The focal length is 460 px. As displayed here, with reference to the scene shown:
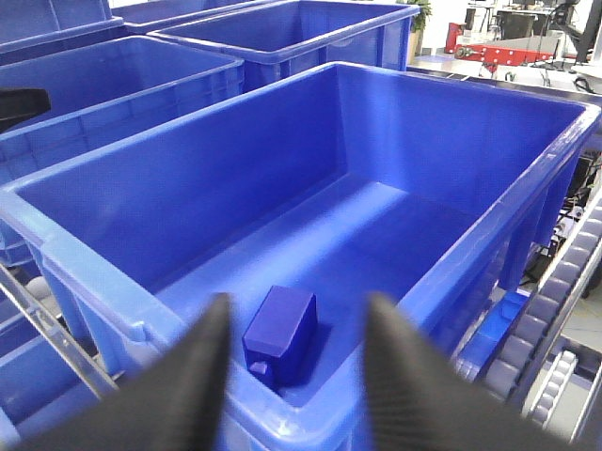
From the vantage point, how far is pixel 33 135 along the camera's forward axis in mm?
521

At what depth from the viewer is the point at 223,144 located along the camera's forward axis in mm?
544

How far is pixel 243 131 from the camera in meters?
0.561

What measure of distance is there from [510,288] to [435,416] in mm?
458

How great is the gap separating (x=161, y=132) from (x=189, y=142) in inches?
1.47

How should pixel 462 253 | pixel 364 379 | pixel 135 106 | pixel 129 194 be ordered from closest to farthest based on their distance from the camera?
1. pixel 364 379
2. pixel 462 253
3. pixel 129 194
4. pixel 135 106

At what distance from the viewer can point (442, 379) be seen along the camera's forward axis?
0.266 feet

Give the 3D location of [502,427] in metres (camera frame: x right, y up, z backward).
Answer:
(0.029, -0.031, -0.066)

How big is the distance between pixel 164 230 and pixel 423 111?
0.353 m

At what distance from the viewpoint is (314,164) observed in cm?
68.6

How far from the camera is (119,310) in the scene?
25.8cm

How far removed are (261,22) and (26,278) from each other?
0.826 m

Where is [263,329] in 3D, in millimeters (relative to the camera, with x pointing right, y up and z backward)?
(-31, -104, -402)

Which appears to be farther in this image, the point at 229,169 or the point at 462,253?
the point at 229,169

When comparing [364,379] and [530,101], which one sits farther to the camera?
[530,101]

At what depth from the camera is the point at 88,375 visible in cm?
37.0

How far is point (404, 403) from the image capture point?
0.081 m

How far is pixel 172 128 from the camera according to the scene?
1.595ft

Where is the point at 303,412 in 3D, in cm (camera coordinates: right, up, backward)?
(0.2, -8.8, -20.2)

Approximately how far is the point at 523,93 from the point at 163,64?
62.1 centimetres

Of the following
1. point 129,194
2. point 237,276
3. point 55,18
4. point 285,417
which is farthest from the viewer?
point 55,18

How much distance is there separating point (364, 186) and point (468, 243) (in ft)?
1.291

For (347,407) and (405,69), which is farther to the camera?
(405,69)
